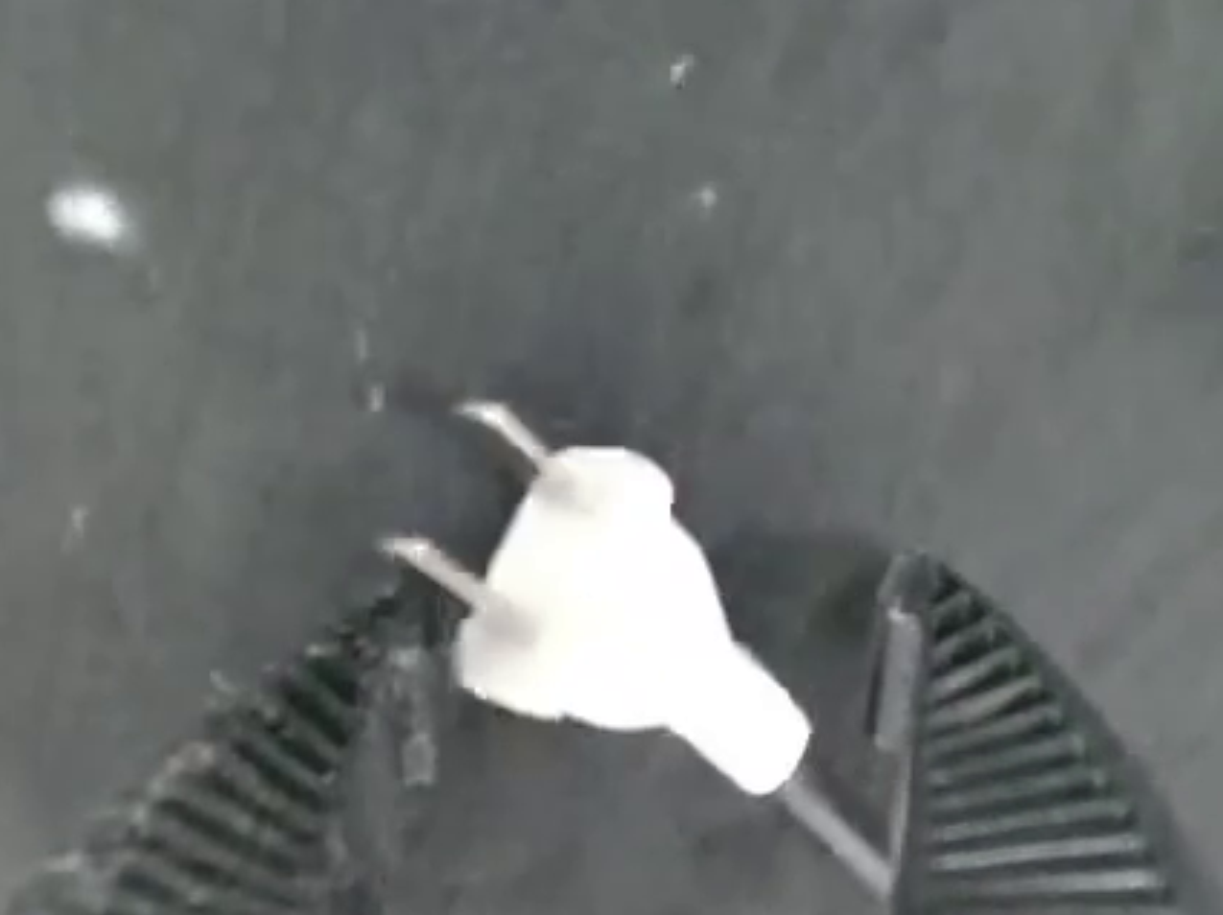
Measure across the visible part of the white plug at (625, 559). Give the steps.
Real size ≈ 2.4 cm
Opposite edges: (569, 718), (658, 468)
Apparent size = √((658 - 569)² + (718 - 468)²) = 265 px
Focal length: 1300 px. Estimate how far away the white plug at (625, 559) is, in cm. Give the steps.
Depth = focal length × real size / apparent size = 1300 × 2.4 / 265 = 11.8 cm
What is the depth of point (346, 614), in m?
0.127
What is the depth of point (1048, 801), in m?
0.096
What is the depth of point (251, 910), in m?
0.087
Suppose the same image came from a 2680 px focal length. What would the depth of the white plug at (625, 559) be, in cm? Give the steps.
Depth = focal length × real size / apparent size = 2680 × 2.4 / 265 = 24.3 cm
